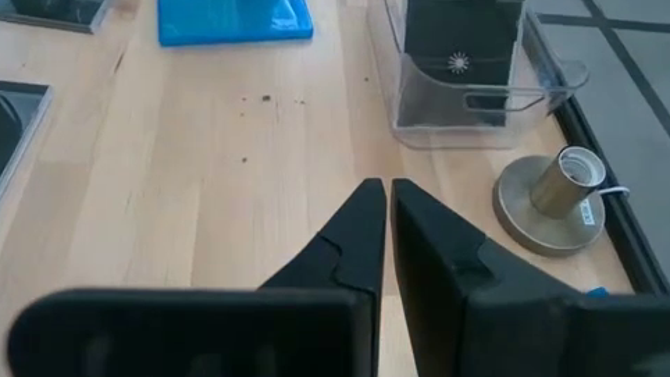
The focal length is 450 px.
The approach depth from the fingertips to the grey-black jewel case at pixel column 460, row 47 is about 0.33 metres.
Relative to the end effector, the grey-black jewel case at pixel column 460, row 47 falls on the right.
